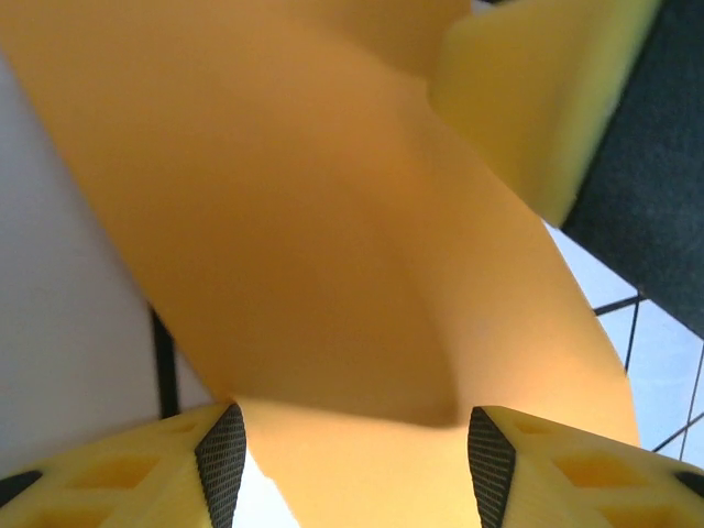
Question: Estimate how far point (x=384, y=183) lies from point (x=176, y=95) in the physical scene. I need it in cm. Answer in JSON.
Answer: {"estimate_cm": 4.9}

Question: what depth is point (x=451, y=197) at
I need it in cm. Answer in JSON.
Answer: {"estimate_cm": 11.8}

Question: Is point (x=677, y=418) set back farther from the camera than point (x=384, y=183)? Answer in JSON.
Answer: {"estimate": true}

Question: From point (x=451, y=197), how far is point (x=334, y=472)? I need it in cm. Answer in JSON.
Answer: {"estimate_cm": 8.0}

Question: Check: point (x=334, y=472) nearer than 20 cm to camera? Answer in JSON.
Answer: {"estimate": true}

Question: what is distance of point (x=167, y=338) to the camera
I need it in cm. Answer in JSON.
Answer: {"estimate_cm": 8.4}

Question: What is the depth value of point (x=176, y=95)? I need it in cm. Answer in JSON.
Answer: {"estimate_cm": 7.4}

